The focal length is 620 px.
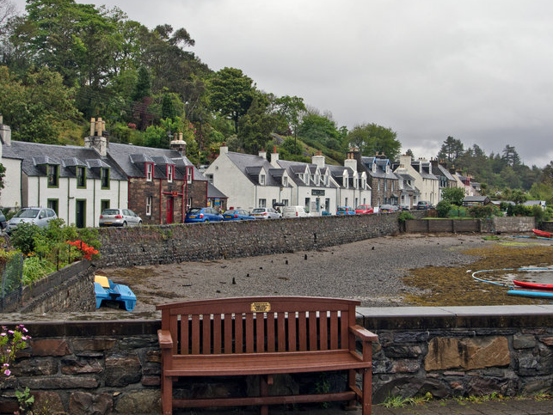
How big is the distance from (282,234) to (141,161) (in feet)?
52.3

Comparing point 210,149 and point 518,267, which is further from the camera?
point 210,149

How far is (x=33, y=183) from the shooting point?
43823 mm

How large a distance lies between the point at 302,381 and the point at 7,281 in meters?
6.81

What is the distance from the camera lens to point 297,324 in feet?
18.1

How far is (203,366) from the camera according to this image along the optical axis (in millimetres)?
5085

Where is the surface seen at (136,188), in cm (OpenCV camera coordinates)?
(-1150, -154, 5124)

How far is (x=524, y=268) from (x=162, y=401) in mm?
35255

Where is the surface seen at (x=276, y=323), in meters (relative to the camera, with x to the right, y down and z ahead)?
(0.00, 1.03, 5.46)

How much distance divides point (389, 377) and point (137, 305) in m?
16.0

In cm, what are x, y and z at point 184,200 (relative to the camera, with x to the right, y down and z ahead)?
(-816, -60, 5526)

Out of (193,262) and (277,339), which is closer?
(277,339)

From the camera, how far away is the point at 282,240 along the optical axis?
4347 centimetres

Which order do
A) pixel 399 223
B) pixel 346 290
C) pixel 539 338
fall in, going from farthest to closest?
1. pixel 399 223
2. pixel 346 290
3. pixel 539 338

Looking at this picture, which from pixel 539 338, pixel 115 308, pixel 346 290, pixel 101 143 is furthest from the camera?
pixel 101 143

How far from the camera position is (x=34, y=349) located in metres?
5.34

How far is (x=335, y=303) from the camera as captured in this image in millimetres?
5557

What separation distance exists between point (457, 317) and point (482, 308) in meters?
0.73

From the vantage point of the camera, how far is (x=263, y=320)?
545cm

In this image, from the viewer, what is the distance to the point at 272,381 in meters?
5.41

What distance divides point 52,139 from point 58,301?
47.8 meters

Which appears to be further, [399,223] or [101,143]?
[399,223]

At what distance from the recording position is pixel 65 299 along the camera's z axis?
52.8 ft
